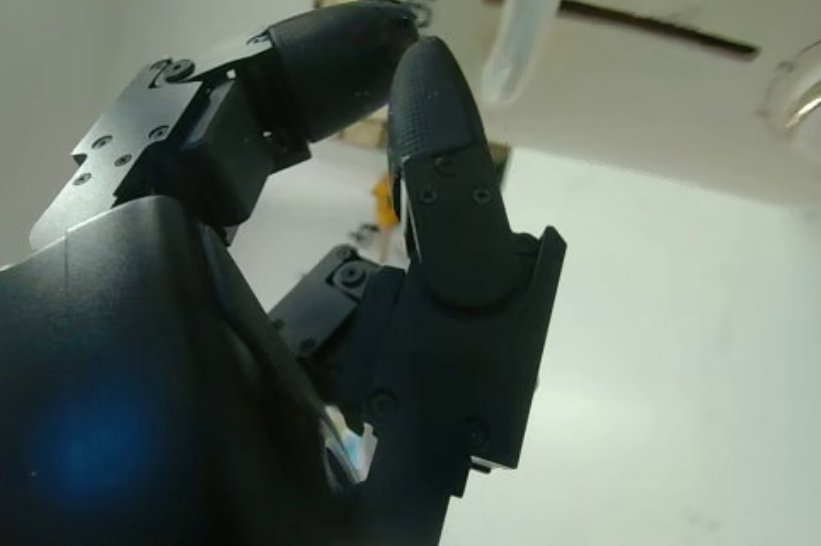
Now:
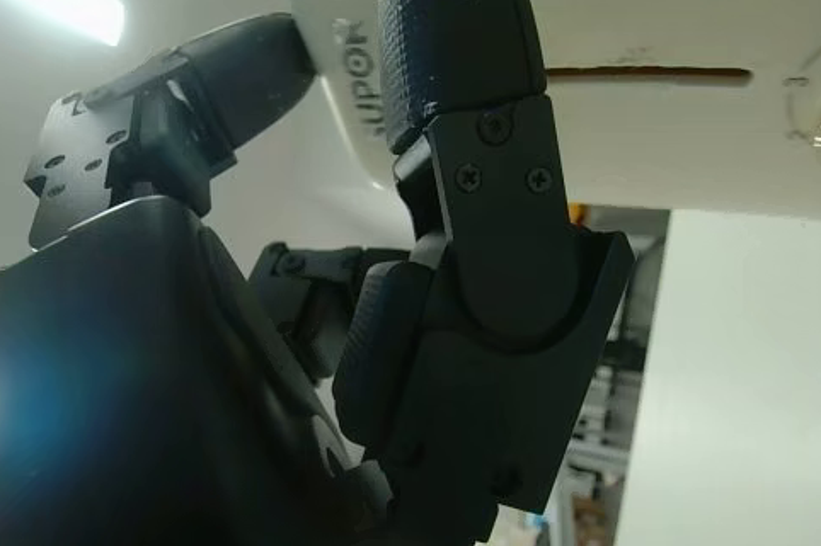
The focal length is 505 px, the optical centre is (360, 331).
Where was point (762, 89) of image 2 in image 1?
[759, 68]
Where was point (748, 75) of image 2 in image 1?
[755, 53]
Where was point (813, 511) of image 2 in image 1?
[662, 428]
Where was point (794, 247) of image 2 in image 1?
[641, 225]
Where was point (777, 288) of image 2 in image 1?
[623, 258]
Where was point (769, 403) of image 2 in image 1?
[615, 350]
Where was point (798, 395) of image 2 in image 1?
[644, 341]
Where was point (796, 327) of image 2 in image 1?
[642, 288]
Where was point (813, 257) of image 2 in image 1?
[659, 233]
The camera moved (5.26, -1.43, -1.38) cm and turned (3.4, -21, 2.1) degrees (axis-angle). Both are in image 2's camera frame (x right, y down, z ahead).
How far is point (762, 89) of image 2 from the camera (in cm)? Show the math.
Same point in image 1: (759, 68)
Lens distortion: small
Corrected for the turn = (759, 68) rotated by (-3.4, 21, -2.1) degrees = (1160, -42)
Parallax in x = 1160 − 762 = 398 px
Pixels from centre = 1160 − 360 = 800 px
Depth = (focal length × move right − pixels from centre × move ahead) ÷ parallax = (505 × 5.26 − 800 × (-1.38)) ÷ 398 = (2656.3 − (-1104)) ÷ 398 = 3760.3 ÷ 398 = 9.4 cm
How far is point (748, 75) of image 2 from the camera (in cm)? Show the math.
Same point in image 1: (755, 53)
Lens distortion: small
Corrected for the turn = (755, 53) rotated by (-3.4, 21, -2.1) degrees = (1149, -61)
Parallax in x = 1149 − 748 = 401 px
Pixels from centre = 1149 − 360 = 789 px
Depth = (focal length × move right − pixels from centre × move ahead) ÷ parallax = (505 × 5.26 − 789 × (-1.38)) ÷ 401 = (2656.3 − (-1088.82)) ÷ 401 = 3745.12 ÷ 401 = 9.3 cm
